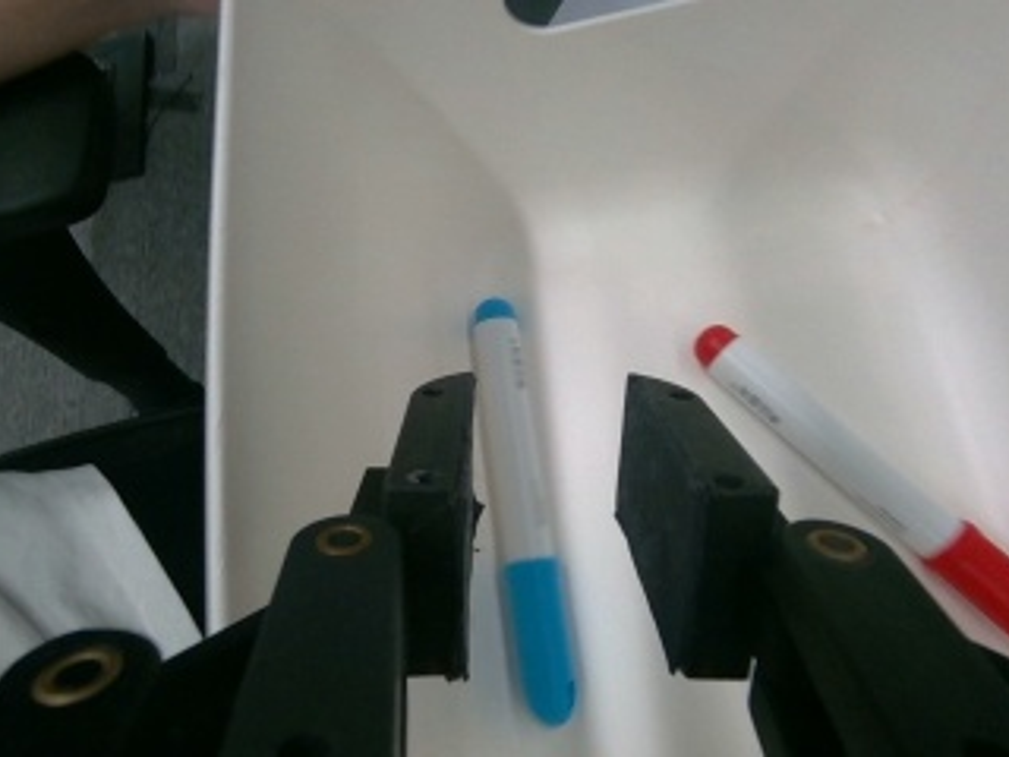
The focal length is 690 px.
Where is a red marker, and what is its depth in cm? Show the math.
Pixel: (953, 547)
Edge pixels: (875, 518), (907, 480)
Apparent size = √((907 - 875)² + (518 - 480)²) = 50 px
Physical size ≈ 1.4 cm
Depth = focal length · physical size / apparent size = 690 · 1.4 / 50 = 19.3 cm
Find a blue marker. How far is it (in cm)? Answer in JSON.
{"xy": [540, 635], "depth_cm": 20.1}
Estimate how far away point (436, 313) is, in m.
0.20
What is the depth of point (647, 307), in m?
0.24
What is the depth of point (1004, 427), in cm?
20.0
